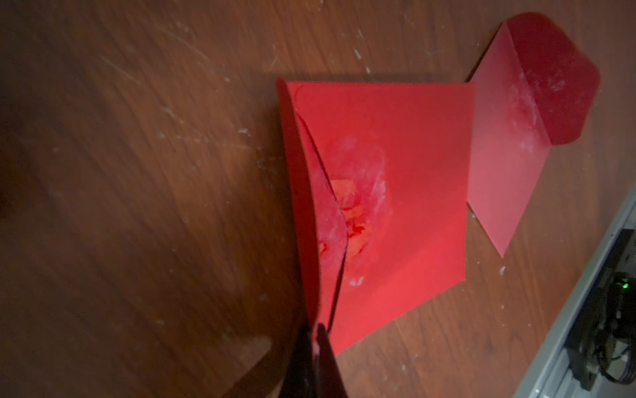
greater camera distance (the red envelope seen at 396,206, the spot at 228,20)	The red envelope seen at 396,206.
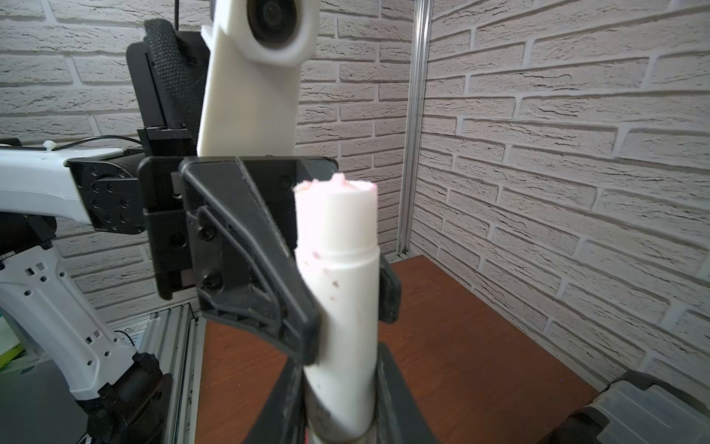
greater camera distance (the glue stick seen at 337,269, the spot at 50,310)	The spot at 50,310.
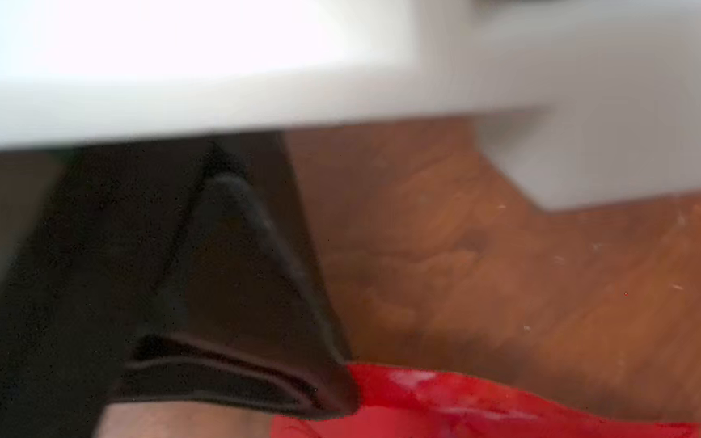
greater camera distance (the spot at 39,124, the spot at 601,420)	The spot at 601,420.
